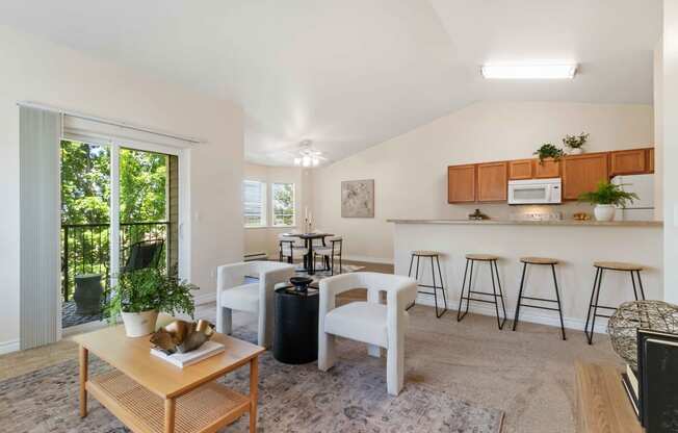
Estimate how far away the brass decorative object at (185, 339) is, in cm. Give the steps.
Edges: (149, 339), (213, 333)
Real span ~ 32.4 cm
Apparent span = sqrt((213 - 149)**2 + (339 - 333)**2) = 64 px
Focal length ~ 320 px
Depth = focal length * real span / apparent span = 320 * 32.4 / 64 = 162.0 cm
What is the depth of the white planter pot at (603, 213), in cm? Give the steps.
Edges: (593, 212), (615, 212)
Real span ~ 21.6 cm
Apparent span = 615 - 593 = 22 px
Depth = focal length * real span / apparent span = 320 * 21.6 / 22 = 314.2 cm
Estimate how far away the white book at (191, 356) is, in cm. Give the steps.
Edges: (151, 354), (224, 346)
Real span ~ 36.7 cm
Apparent span = sqrt((224 - 151)**2 + (354 - 346)**2) = 73 px
Depth = focal length * real span / apparent span = 320 * 36.7 / 73 = 160.9 cm
